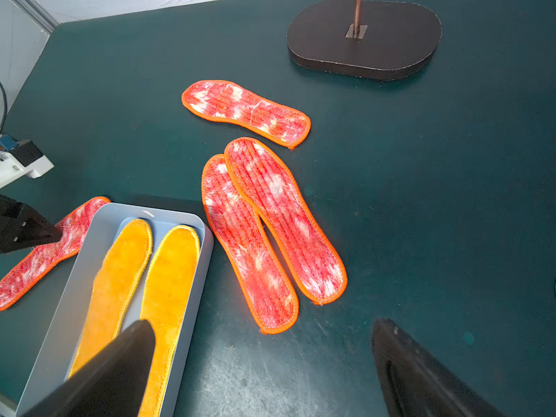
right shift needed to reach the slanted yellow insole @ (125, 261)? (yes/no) No
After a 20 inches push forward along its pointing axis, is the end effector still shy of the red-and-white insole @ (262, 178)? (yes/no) No
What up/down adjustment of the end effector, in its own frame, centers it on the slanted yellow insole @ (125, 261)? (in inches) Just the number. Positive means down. 5
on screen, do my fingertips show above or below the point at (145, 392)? Above
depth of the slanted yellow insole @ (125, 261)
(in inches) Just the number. 13
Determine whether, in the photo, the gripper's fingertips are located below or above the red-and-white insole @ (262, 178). Below
